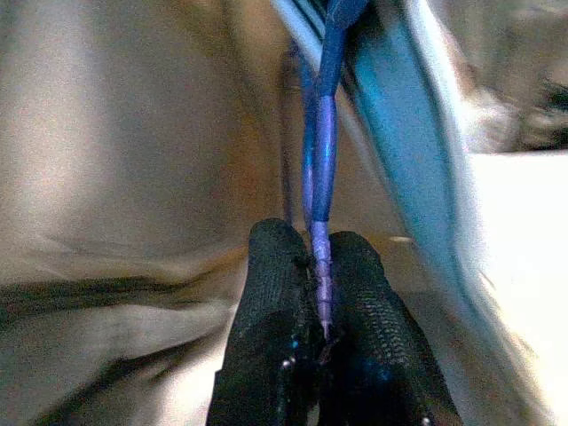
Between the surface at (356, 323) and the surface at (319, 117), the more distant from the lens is the surface at (319, 117).
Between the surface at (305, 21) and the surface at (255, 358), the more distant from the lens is the surface at (305, 21).
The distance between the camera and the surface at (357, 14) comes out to 0.071 metres.
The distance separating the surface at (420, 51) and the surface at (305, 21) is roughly 0.038 metres.
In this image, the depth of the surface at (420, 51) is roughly 0.068 metres.
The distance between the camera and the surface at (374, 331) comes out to 0.060 metres.
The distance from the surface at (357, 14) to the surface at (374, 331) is 0.061 metres.
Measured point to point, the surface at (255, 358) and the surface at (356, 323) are 0.018 metres apart.
